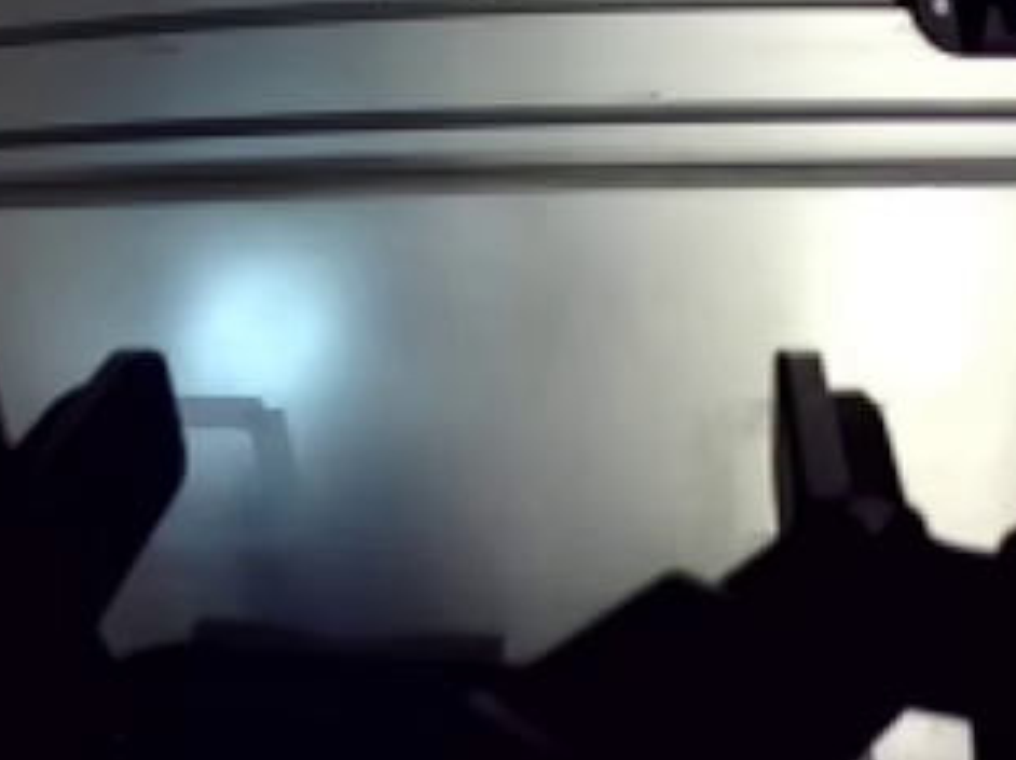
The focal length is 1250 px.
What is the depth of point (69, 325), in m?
0.55
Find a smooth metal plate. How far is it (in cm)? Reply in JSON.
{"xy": [765, 56], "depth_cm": 51.9}
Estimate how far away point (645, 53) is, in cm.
51.7
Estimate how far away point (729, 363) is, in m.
0.57
